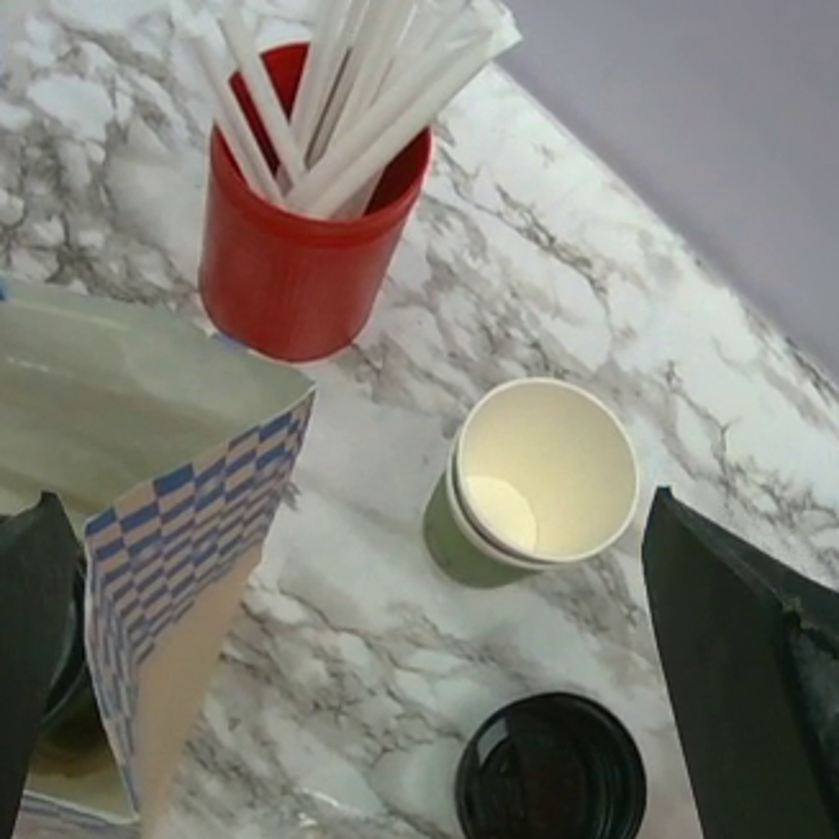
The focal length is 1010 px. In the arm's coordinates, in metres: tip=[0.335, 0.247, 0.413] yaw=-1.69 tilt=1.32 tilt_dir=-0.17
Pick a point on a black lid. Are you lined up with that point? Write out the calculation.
Black lid: at (552, 776)
Where the gripper would land, going straight down: (210, 772)
Error right in the picture ≈ 0.173 m
Error up in the picture ≈ 0.000 m
Picture right, in the arm's axes = (cos(yaw), sin(yaw)) = (cos(-1.69), sin(-1.69)) = (-0.119, -0.993)
Picture up, in the arm's axes = (-sin(yaw), cos(yaw)) = (0.993, -0.119)
Move = error right × picture right + error up × picture up = 0.173 × (-0.119, -0.993) + 0.000 × (0.993, -0.119) = (-0.021, -0.172) m
Goal = tip + move = (0.335, 0.247) + (-0.021, -0.172) = (0.314, 0.075) m
Length of the move = √((-0.021)² + (-0.172)²) = 0.173 m
Lined up (within 0.02 m)? 0.173 ≥ 0.02, so no
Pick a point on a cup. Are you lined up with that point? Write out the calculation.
Cup: at (291, 280)
Where the gripper would land, going straight down: (210, 772)
Error right in the picture ≈ 0.018 m
Error up in the picture ≈ 0.224 m
Picture right, in the arm's axes = (cos(yaw), sin(yaw)) = (cos(-1.69), sin(-1.69)) = (-0.119, -0.993)
Picture up, in the arm's axes = (-sin(yaw), cos(yaw)) = (0.993, -0.119)
Move = error right × picture right + error up × picture up = 0.018 × (-0.119, -0.993) + 0.224 × (0.993, -0.119) = (0.220, -0.045) m
Goal = tip + move = (0.335, 0.247) + (0.220, -0.045) = (0.555, 0.202) m
Length of the move = √(0.220² + (-0.045)²) = 0.225 m
Lined up (within 0.02 m)? 0.225 ≥ 0.02, so no
